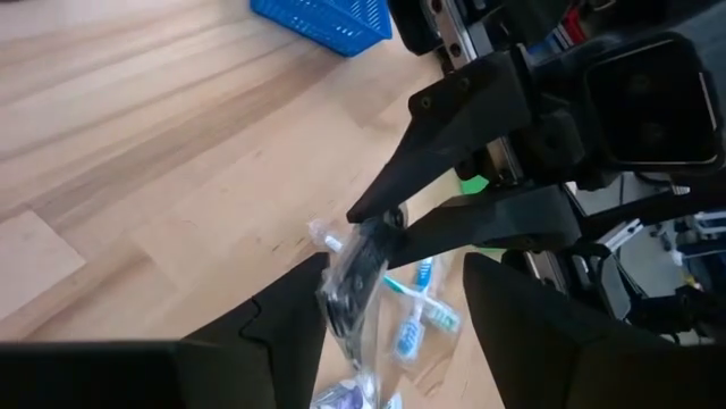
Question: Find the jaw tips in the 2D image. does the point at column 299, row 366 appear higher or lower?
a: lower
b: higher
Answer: a

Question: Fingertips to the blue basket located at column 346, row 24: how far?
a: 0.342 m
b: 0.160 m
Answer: a

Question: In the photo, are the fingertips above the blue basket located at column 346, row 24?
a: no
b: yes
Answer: a

